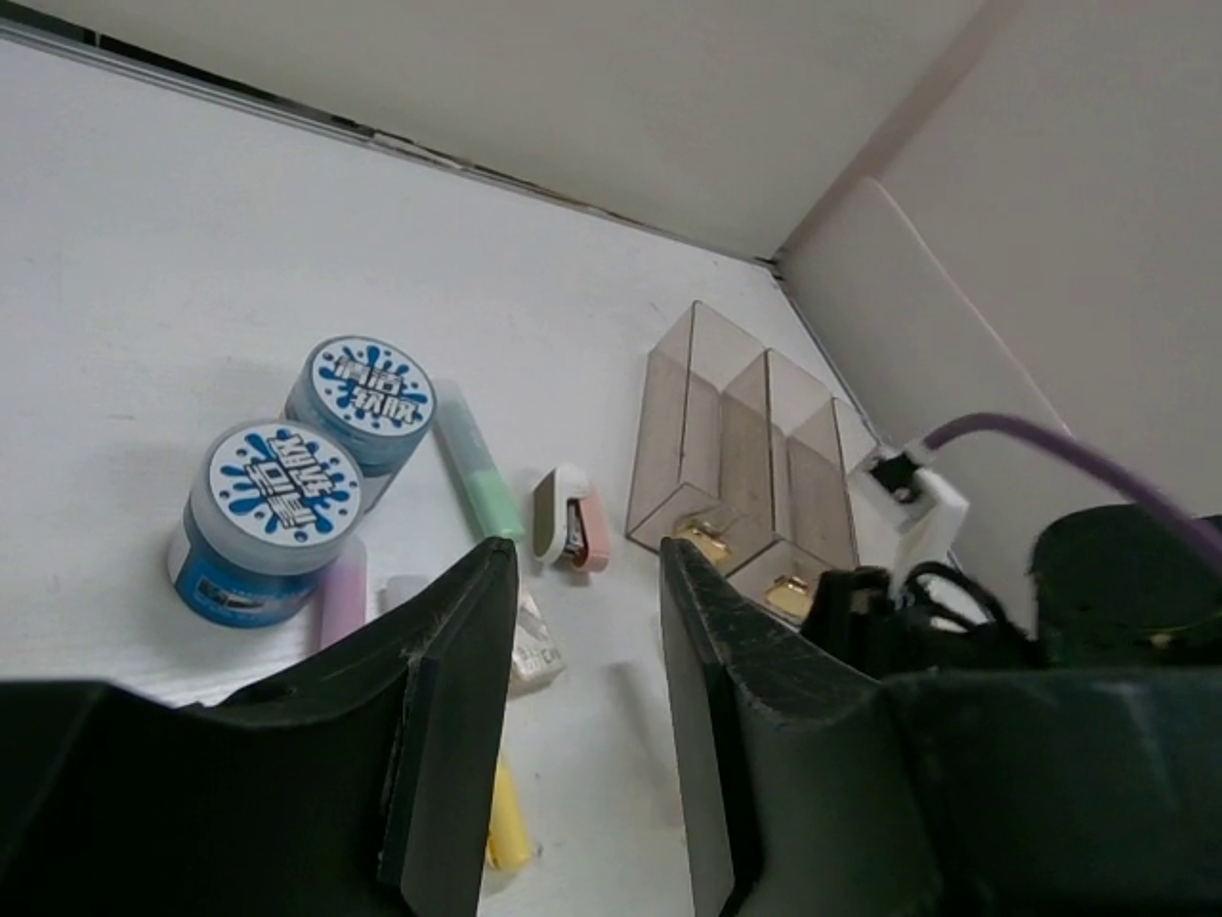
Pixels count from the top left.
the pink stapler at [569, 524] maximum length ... 61 mm
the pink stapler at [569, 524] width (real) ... 43 mm
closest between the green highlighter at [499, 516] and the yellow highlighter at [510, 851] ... The yellow highlighter
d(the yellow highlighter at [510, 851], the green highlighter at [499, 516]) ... 171 mm
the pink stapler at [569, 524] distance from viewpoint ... 442 mm
